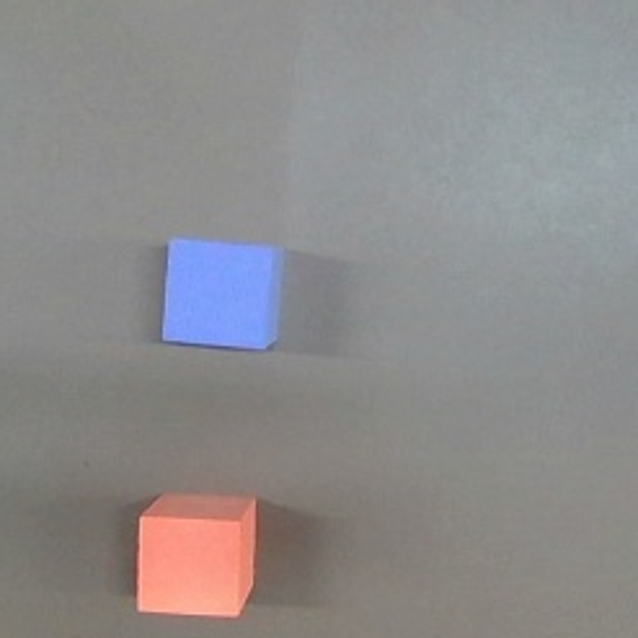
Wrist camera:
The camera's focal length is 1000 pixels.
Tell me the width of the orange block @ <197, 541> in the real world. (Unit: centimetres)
To fit around the orange block @ <197, 541>, the fingers should spread 6.8 cm.

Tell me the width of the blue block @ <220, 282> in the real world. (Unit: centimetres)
To fit around the blue block @ <220, 282>, the fingers should spread 6.6 cm.

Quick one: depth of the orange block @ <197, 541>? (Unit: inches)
The camera is separated from the orange block @ <197, 541> by 23.6 in.

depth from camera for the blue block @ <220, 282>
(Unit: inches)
The distance between the lens and the blue block @ <220, 282> is 22.7 in.

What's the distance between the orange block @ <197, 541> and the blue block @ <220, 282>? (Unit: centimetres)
The direct distance between the orange block @ <197, 541> and the blue block @ <220, 282> works out to 15.6 cm.

